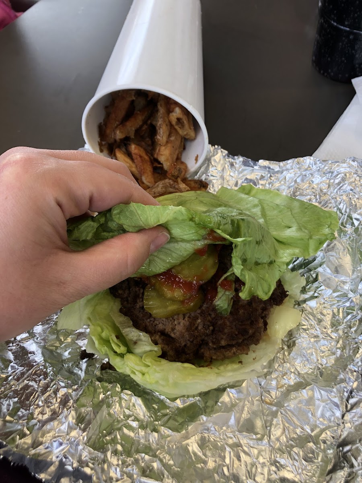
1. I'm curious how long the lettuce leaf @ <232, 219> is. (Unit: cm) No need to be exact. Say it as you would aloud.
fourteen centimetres
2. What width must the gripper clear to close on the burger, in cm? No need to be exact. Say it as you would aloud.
eleven centimetres
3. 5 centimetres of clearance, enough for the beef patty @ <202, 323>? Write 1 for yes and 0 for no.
0
